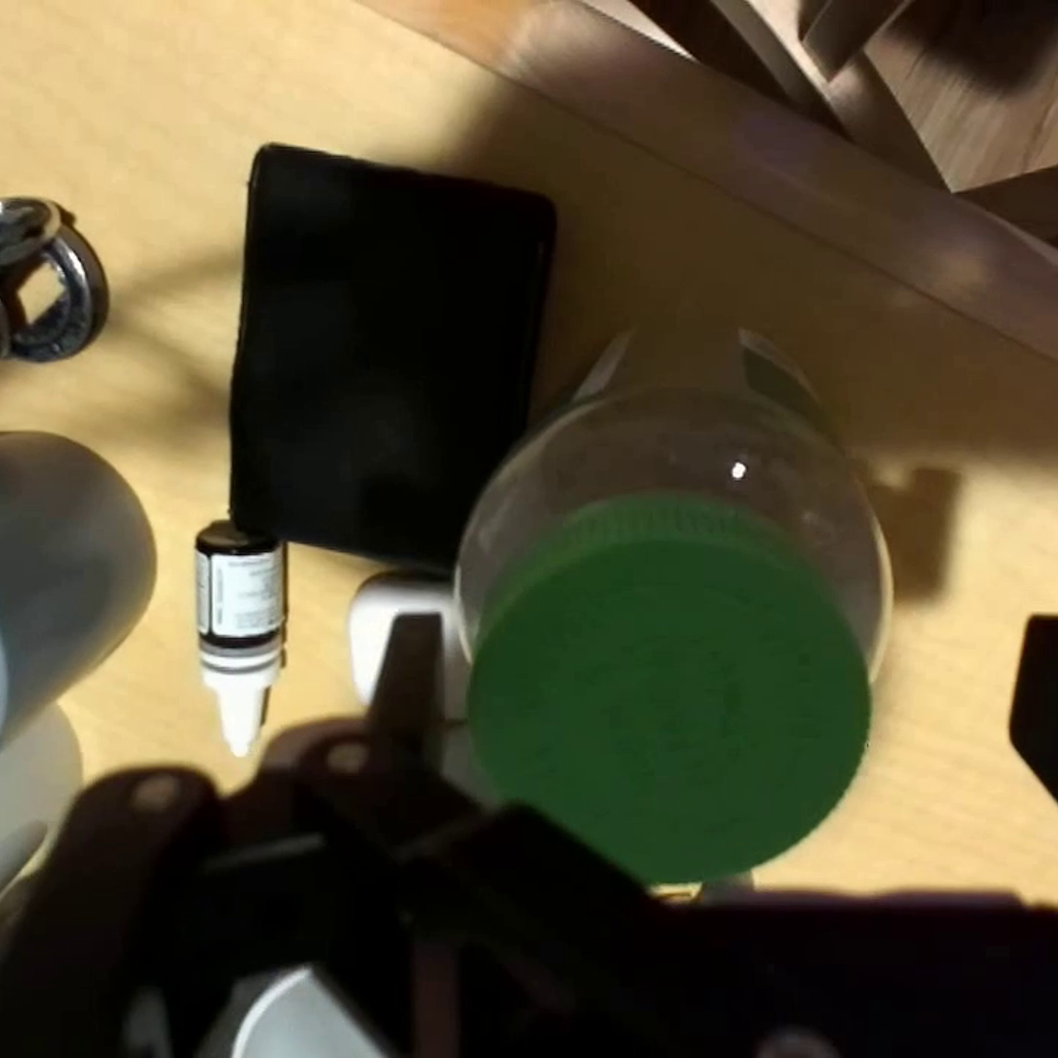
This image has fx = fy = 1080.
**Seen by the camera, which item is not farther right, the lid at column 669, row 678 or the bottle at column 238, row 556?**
the bottle

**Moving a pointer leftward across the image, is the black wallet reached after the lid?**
yes

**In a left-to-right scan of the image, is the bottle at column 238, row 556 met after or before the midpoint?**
before

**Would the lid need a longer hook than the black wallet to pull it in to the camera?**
no

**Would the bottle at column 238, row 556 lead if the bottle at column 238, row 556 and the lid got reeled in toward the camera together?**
no

